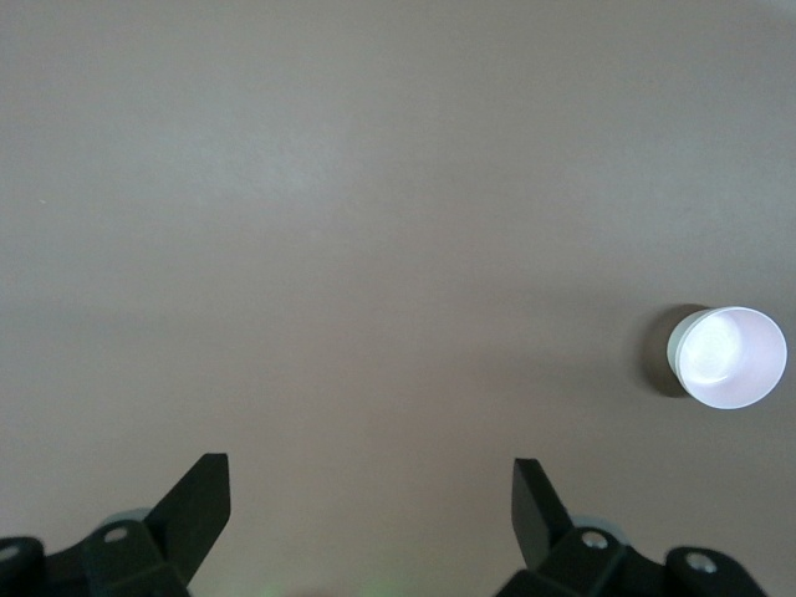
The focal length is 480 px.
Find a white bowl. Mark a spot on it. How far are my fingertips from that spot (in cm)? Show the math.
Where the fingertips would meet: at (371, 486), depth ~ 16.4 cm
White bowl: at (728, 351), depth ~ 56.3 cm
Forward = object depth - fingertip depth = 56.3 - 16.4 = 39.9 cm
Right of the fingertips ~ 39.5 cm
Down from the fingertips ~ -0.6 cm
Total distance = sqrt(forward**2 + right**2 + down**2) = sqrt(39.9**2 + 39.5**2 + (-0.6)**2) = 56.1 cm
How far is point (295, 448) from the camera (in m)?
0.632
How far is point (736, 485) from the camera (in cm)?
60.9
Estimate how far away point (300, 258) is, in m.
0.595
